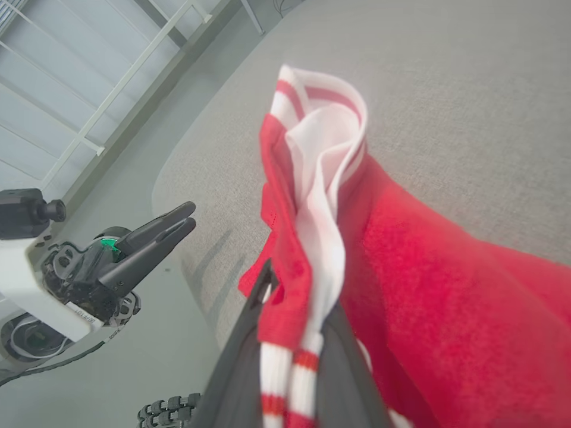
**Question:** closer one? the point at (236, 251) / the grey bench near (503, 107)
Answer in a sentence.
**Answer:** The grey bench near (503, 107) is in front.

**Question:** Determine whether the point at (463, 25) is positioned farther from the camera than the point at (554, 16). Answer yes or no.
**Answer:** Yes

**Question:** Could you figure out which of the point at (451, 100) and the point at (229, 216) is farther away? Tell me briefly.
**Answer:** Looks like the point at (229, 216).

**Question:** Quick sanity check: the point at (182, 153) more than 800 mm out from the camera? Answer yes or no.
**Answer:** No

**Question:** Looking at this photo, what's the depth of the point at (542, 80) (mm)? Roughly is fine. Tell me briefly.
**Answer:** 195 mm.

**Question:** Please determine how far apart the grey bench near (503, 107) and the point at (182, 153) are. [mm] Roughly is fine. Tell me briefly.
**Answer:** Best guess: 450 mm.

